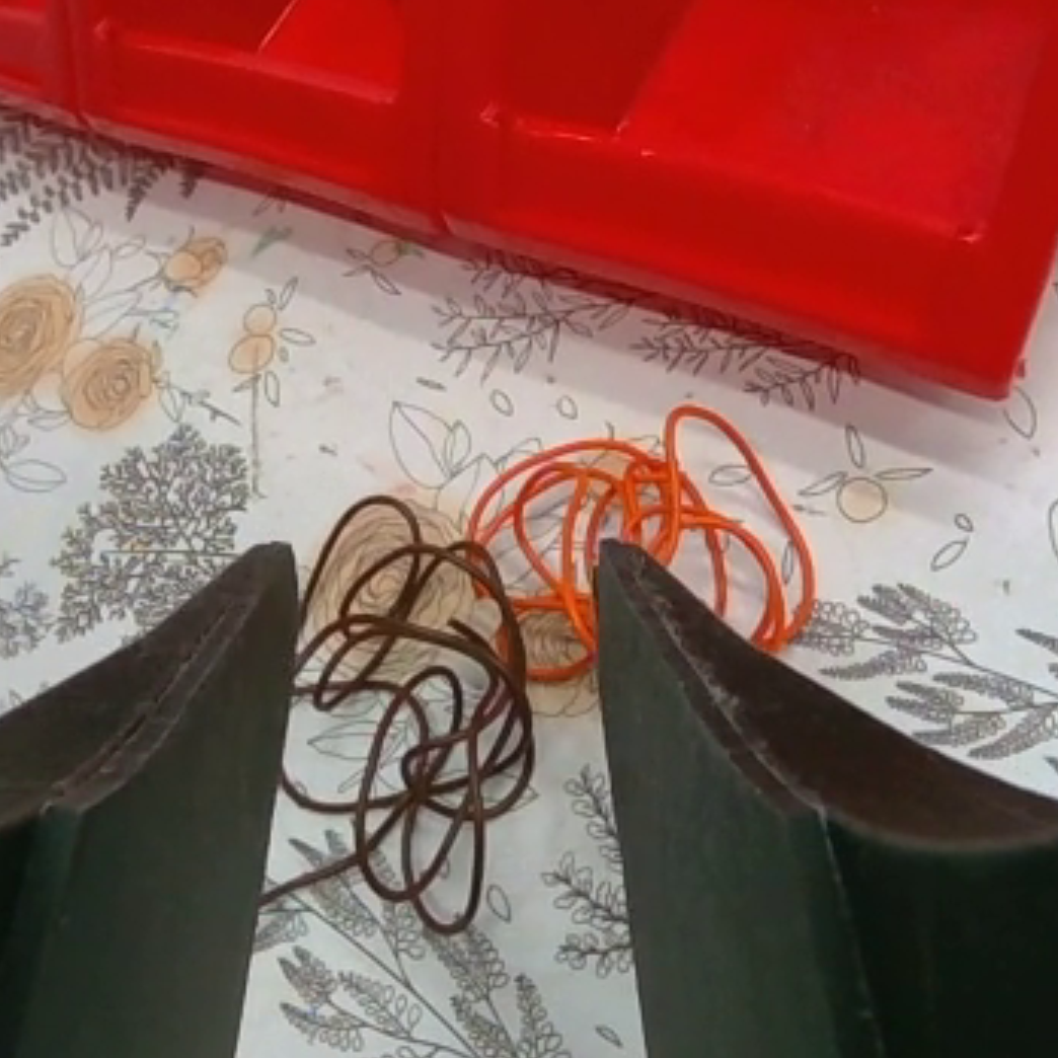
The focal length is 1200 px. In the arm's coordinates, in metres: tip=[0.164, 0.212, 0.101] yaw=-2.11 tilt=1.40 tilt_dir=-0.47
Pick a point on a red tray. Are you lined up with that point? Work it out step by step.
Red tray: pixel (773, 34)
Where the gripper would land if lowered vertically: (626, 749)
Offset right in the picture: about 0.048 m
Offset up in the picture: about 0.163 m
Picture right, in the arm's axes = (cos(yaw), sin(yaw)) = (cos(-2.11), sin(-2.11)) = (-0.513, -0.858)
Picture up, in the arm's axes = (-sin(yaw), cos(yaw)) = (0.858, -0.513)
Move = offset right * picture right + offset up * picture up = 0.048 * (-0.513, -0.858) + 0.163 * (0.858, -0.513) = (0.115, -0.125) m
New position = tip + move = (0.164, 0.212) + (0.115, -0.125) = (0.279, 0.087) m
Length of the move = sqrt(0.115^2 + (-0.125)^2) = 0.170 m
Lined up (within 0.02 m)? 0.170 >= 0.02, so no
